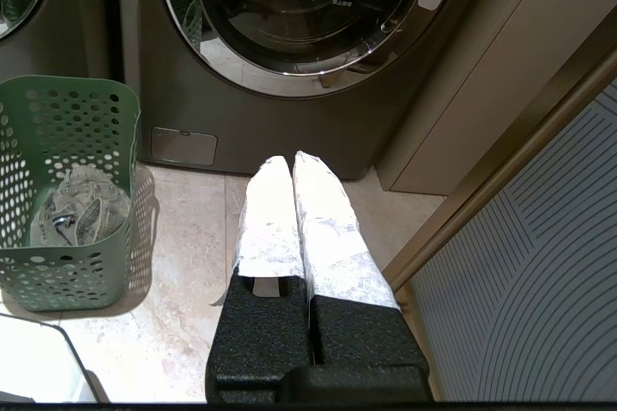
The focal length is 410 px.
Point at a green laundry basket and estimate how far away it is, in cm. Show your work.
Position in the image: (57, 122)
Edge pixels: (26, 308), (39, 76)
Size in the image = sqrt((39 - 26)^2 + (308 - 76)^2) = 232 px
True size: about 44.4 cm
Depth = focal length * true size / size in the image = 410 * 44.4 / 232 = 78.5 cm
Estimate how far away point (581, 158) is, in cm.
51.3
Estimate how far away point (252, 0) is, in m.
0.75
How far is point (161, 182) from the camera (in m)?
1.08
